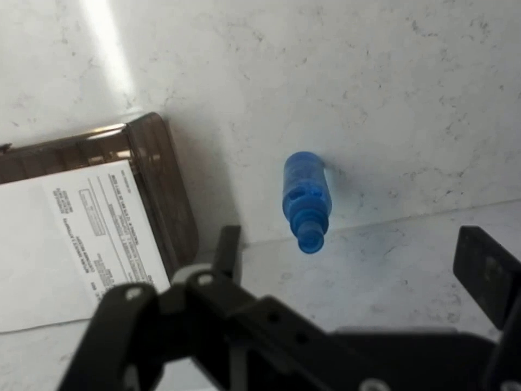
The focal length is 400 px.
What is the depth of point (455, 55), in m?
0.292
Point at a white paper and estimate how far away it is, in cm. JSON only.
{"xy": [34, 242], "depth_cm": 27.6}
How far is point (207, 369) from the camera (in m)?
0.110
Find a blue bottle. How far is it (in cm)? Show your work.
Pixel: (306, 202)
Endpoints: (283, 202), (331, 202)
Span in the image = 331 - 283 = 48 px
Physical span ≈ 2.9 cm
Distance = focal length · physical span / span in the image = 400 · 2.9 / 48 = 24.2 cm
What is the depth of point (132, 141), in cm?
25.2
